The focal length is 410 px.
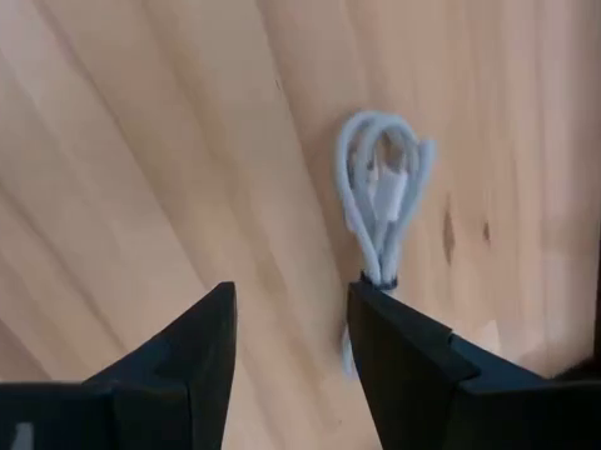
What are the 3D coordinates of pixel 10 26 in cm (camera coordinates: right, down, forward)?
(-8.0, -5.5, 10.4)

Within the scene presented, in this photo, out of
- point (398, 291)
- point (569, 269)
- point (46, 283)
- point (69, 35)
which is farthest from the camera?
point (569, 269)

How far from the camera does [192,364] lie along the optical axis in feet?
0.200

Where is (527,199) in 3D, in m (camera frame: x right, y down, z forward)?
(0.108, -0.012, 0.205)

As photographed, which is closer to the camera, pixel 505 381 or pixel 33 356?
pixel 505 381

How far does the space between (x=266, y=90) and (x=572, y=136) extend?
15.1 cm

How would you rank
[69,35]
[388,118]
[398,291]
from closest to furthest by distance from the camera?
[69,35], [388,118], [398,291]

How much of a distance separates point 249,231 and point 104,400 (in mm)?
123

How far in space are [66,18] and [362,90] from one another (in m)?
0.099

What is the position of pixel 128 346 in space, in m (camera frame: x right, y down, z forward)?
(-0.068, 0.048, 0.153)

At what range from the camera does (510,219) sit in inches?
8.11

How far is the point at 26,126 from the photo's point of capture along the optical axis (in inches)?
4.48

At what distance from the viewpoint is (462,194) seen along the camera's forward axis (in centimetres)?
18.9

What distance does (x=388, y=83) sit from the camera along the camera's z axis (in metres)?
0.155

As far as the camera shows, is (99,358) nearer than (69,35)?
No

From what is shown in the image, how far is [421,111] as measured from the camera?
0.542 ft

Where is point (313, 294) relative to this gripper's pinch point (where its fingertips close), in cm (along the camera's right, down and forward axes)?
(0.6, 1.1, 6.8)

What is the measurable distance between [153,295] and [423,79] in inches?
5.21

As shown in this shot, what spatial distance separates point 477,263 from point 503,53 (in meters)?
0.096

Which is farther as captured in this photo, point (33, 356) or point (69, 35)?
point (33, 356)

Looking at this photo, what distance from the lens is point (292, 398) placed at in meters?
0.195

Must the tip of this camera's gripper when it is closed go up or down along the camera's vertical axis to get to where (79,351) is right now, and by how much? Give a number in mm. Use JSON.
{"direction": "down", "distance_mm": 29}

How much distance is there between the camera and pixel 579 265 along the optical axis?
238 millimetres

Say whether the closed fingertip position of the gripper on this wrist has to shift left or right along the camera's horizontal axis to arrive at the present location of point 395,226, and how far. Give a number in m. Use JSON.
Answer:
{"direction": "right", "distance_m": 0.037}

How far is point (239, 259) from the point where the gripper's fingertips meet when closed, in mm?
54

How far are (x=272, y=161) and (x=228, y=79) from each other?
0.033 metres

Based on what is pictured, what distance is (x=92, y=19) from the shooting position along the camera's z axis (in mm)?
111
